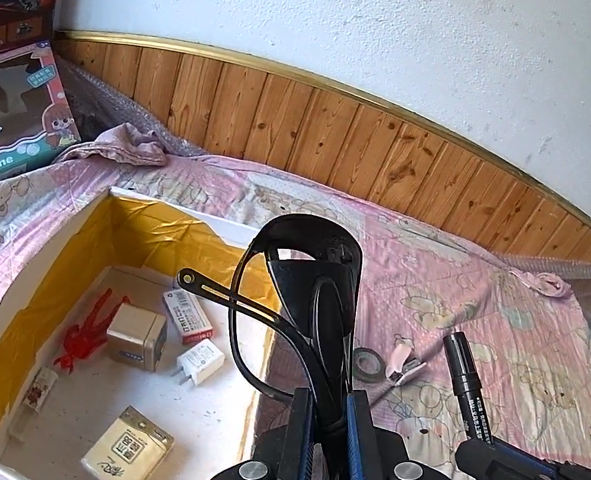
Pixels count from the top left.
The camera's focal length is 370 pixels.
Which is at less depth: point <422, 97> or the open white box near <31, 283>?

the open white box near <31, 283>

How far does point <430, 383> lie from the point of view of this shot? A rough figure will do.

Approximately 0.44 metres.

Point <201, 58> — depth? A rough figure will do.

It's roughly 0.65 metres from the lens.

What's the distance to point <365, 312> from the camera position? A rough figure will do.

Roughly 0.52 metres from the viewpoint.

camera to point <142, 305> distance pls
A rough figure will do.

I'd estimate 0.41 metres.

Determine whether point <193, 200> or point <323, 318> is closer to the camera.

The closer one is point <323, 318>.

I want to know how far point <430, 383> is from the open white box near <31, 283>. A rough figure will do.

Best guess: 0.48 metres.

